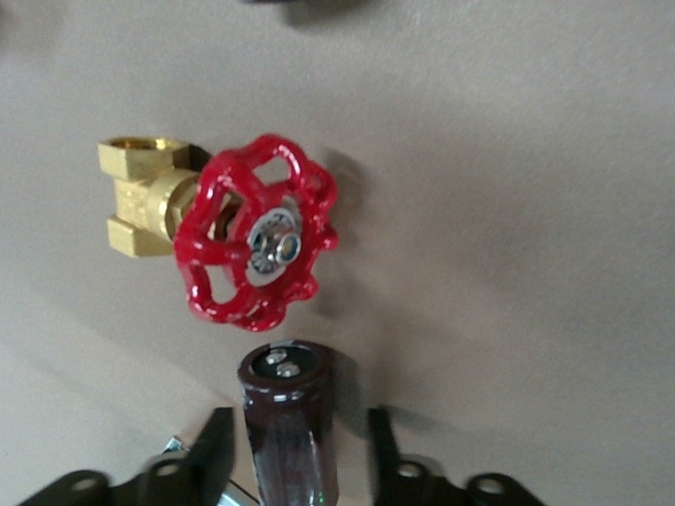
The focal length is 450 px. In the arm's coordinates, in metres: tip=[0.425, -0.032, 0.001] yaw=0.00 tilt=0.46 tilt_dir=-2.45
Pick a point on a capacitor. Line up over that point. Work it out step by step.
Capacitor: pixel (289, 429)
Where the gripper would land: (299, 447)
Error right in the picture ≈ 0.005 m (measured in the arm's xy plane; from this camera angle, the point appears left of the landing spot)
Error up in the picture ≈ 0.024 m
Picture right, in the arm's axes = (cos(yaw), sin(yaw)) = (cos(0.00), sin(0.00)) = (1.000, 0.000)
Picture up, in the arm's axes = (-sin(yaw), cos(yaw)) = (0.000, 1.000)
Move = error right × picture right + error up × picture up = 0.005 × (1.000, 0.000) + 0.024 × (0.000, 1.000) = (0.005, 0.024) m
New position = tip + move = (0.425, -0.032) + (0.005, 0.024) = (0.430, -0.008) m
Length of the move = √(0.005² + 0.024²) = 0.025 m
Lined up before moving (within 0.02 m)? 0.025 ≥ 0.02, so no
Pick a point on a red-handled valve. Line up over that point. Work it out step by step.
Red-handled valve: pixel (254, 245)
Where the gripper would land: (299, 447)
Error right in the picture ≈ 0.004 m
Error up in the picture ≈ 0.086 m
Picture right, in the arm's axes = (cos(yaw), sin(yaw)) = (cos(0.00), sin(0.00)) = (1.000, 0.000)
Picture up, in the arm's axes = (-sin(yaw), cos(yaw)) = (0.000, 1.000)
Move = error right × picture right + error up × picture up = 0.004 × (1.000, 0.000) + 0.086 × (0.000, 1.000) = (0.004, 0.086) m
New position = tip + move = (0.425, -0.032) + (0.004, 0.086) = (0.429, 0.054) m
Length of the move = √(0.004² + 0.086²) = 0.086 m
Lined up before moving (within 0.02 m)? 0.086 ≥ 0.02, so no
